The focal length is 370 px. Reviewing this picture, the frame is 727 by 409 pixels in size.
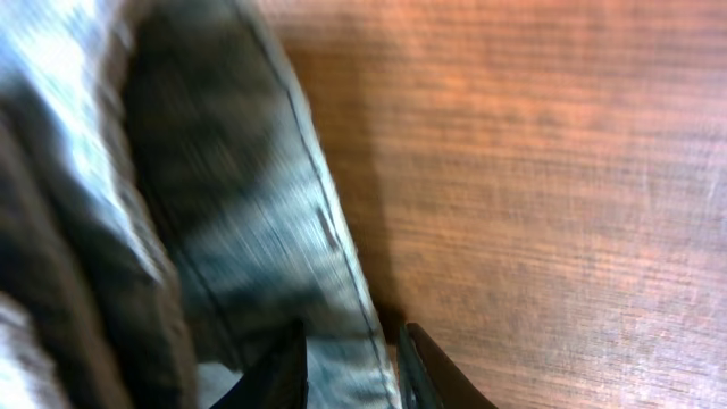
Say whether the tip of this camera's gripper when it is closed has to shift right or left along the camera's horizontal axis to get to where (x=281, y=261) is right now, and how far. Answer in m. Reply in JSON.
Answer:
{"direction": "left", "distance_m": 0.020}

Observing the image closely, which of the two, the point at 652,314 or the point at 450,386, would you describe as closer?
the point at 450,386

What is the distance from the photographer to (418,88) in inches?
3.16

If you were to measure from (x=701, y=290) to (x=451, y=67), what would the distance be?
0.243 ft

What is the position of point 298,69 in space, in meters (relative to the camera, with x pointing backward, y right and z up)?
(-0.084, -0.014, 0.030)

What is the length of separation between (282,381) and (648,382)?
0.290 ft

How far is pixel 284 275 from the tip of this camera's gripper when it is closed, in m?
0.03

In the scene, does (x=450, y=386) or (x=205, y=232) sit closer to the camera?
(x=450, y=386)

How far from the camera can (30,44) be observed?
0.238ft

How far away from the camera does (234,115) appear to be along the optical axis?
0.09m

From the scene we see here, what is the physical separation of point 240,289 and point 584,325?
8.7 centimetres

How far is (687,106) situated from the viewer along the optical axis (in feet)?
0.24

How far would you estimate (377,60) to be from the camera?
8.0cm

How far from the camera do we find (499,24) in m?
0.07

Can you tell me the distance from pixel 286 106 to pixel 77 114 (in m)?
0.04

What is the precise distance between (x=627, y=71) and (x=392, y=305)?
0.07 metres

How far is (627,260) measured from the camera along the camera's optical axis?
82mm

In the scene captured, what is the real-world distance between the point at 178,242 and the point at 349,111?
55 millimetres

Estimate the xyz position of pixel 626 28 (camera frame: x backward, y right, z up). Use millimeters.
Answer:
(-70, 51, 34)

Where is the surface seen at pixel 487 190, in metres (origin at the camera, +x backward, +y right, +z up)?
(-0.084, 0.029, 0.003)

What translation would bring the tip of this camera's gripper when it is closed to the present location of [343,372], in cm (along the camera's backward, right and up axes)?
(-0.6, -0.4, -1.1)

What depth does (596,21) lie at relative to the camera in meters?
0.07

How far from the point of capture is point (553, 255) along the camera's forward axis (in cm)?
8.5

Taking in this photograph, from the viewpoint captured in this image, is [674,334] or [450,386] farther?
[674,334]
